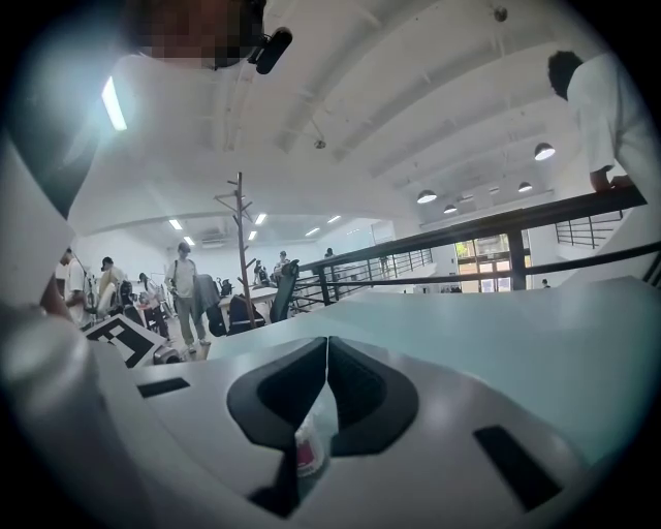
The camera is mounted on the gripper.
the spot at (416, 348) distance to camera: 291 millimetres
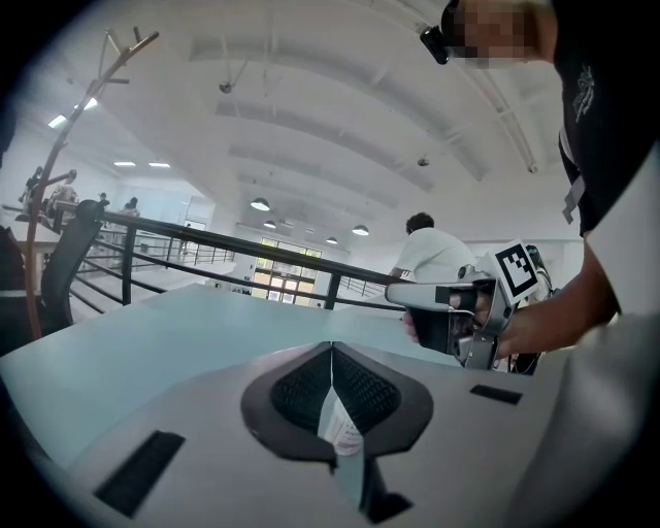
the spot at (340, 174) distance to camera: 3994 millimetres
